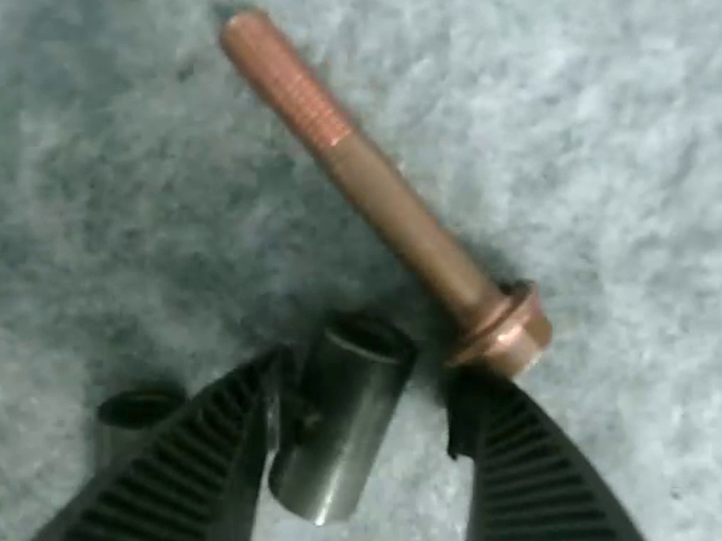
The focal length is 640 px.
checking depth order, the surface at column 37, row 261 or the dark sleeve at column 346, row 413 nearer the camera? The dark sleeve at column 346, row 413
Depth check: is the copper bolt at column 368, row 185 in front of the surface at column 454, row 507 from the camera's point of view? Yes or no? Yes
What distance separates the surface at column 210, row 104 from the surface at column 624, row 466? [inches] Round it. 4 inches
